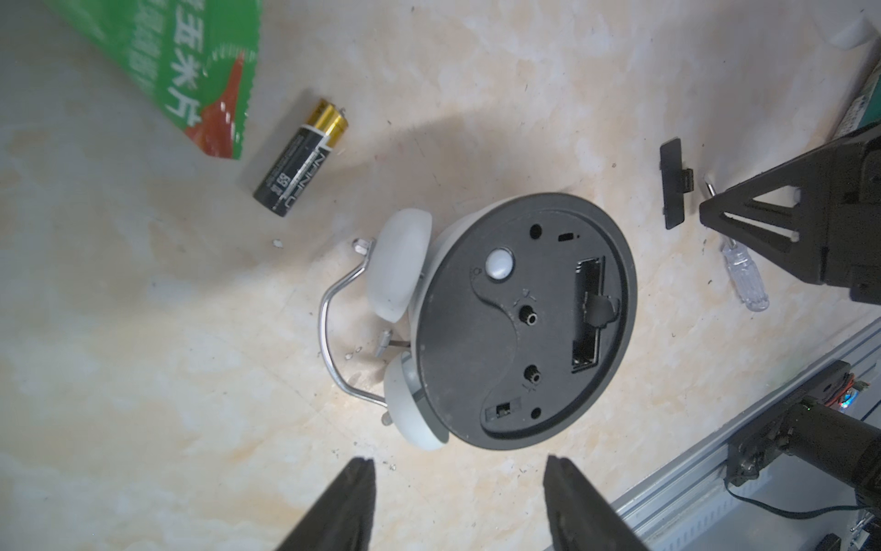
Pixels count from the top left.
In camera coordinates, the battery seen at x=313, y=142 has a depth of 126 millimeters.
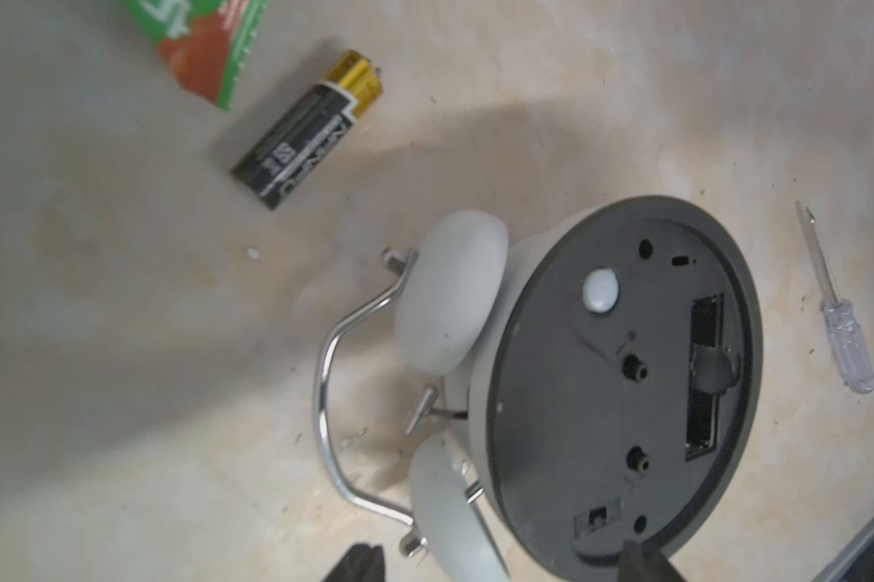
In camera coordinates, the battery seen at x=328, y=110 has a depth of 121 millimeters.
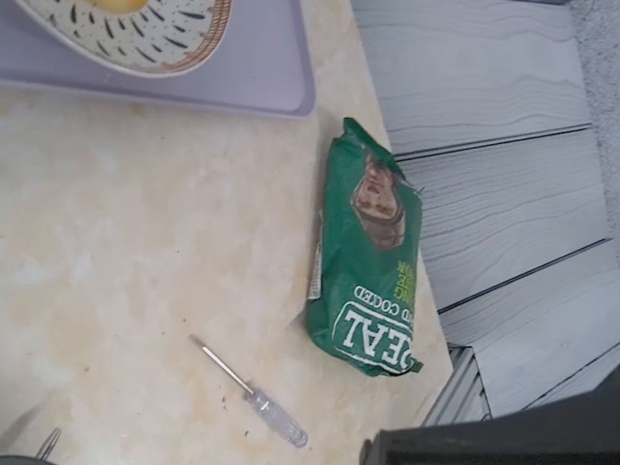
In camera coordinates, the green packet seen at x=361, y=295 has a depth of 460 millimeters.
